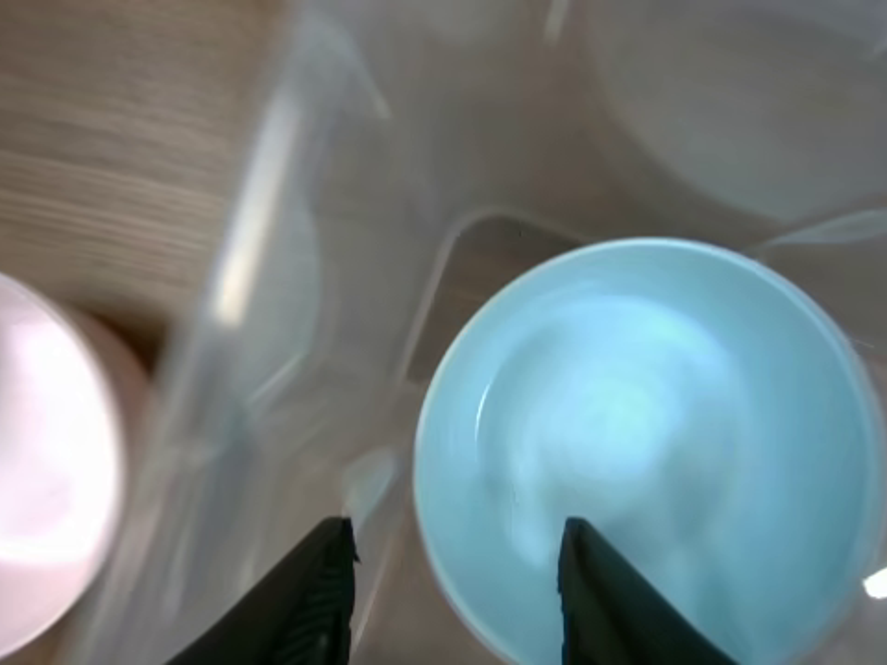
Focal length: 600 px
Prompt: Needed: the hand-frame displacement taking the fingertips to the container at column 815, row 135. In cm, please. Answer in a sentence.
Response: The move is 12.8 centimeters to the right, 4.2 centimeters up and 15.2 centimeters forward.

Prompt: Determine whether the gripper is lined up with the blue bowl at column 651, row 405 to a tolerance of 3 centimeters. Return a boolean.
Response: False

Prompt: What is the depth gap between the gripper fingertips and the blue bowl, along the approach direction only in cm? Tell me briefly.
Response: Approx. 9.1 centimeters.

